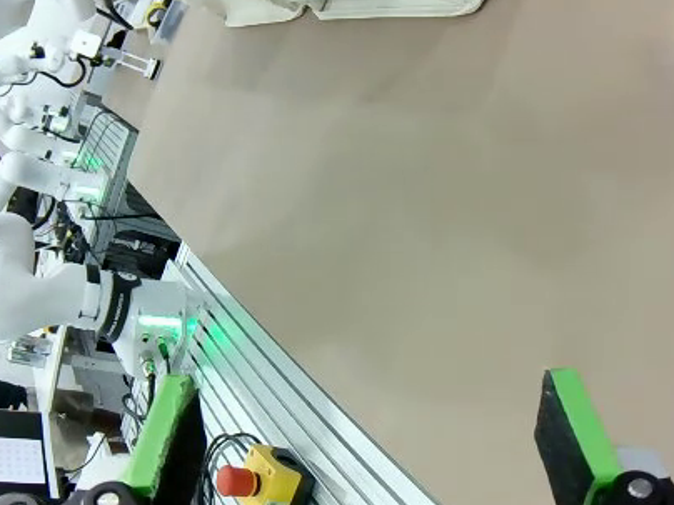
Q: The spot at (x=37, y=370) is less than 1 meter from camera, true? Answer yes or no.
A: No.
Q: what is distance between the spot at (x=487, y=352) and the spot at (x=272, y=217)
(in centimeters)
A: I'd say 32 centimeters.
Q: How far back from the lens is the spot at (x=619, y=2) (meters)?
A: The depth is 0.33 meters.
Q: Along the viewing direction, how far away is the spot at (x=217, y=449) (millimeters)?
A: Depth: 887 millimeters.
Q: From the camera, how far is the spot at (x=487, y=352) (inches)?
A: Depth: 14 inches.
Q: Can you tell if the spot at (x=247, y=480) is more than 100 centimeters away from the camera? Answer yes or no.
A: No.
